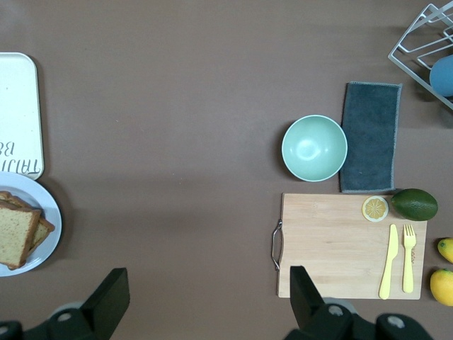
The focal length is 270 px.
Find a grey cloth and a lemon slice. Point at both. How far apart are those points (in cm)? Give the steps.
Grey cloth: at (371, 103), depth ≈ 59.1 cm
Lemon slice: at (375, 208), depth ≈ 59.9 cm
Difference in the image plane ≈ 23.1 cm
Depth difference = 59.9 − 59.1 = 0.8 cm
Total distance = √(difference in the image plane² + depth difference²) = √(23.1² + 0.8²) = 23.1 cm
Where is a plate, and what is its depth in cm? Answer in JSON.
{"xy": [23, 187], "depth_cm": 56.0}
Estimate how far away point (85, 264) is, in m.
0.603
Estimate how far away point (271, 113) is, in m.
0.589
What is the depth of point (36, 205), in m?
0.561
